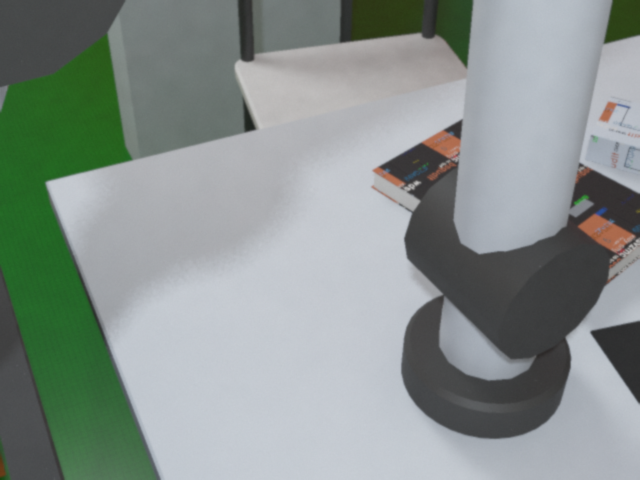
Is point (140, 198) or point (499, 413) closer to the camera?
point (499, 413)

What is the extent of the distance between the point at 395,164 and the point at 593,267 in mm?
293

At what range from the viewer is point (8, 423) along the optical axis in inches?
16.61

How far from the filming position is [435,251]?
550mm

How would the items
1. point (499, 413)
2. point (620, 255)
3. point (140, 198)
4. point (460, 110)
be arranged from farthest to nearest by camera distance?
point (460, 110) → point (140, 198) → point (620, 255) → point (499, 413)

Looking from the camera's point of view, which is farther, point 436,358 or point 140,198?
point 140,198

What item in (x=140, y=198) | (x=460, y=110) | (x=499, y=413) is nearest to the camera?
(x=499, y=413)

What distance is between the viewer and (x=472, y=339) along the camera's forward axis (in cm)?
56.9

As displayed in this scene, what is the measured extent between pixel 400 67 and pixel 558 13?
4.465 ft

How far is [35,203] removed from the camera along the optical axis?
2157 mm

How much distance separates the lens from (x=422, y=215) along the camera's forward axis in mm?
558

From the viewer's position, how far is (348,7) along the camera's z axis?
8.181 ft

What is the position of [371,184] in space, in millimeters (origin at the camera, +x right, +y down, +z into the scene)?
(46, -50, 804)

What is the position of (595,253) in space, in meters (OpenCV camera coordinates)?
(0.160, 0.008, 0.522)

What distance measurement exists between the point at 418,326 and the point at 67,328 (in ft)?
4.47

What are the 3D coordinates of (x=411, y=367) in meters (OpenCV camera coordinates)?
(0.061, 0.085, 0.600)

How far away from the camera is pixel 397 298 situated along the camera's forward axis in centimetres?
69.4

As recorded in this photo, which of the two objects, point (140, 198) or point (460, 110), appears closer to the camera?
point (140, 198)

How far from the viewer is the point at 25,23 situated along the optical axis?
0.25 meters

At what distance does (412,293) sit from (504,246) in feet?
0.64

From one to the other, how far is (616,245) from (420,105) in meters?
0.27

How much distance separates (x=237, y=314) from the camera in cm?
67.9

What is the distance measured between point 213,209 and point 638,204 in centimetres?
36.0
